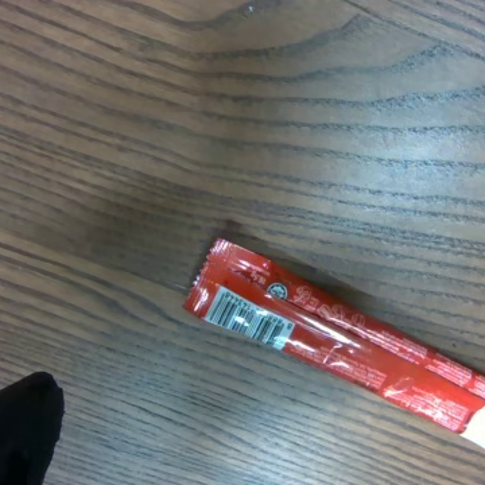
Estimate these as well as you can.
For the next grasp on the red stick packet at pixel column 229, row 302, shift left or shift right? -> left
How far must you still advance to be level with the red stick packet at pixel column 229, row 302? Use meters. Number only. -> 0.071
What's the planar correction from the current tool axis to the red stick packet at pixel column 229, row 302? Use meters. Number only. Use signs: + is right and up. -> [-0.021, -0.022]
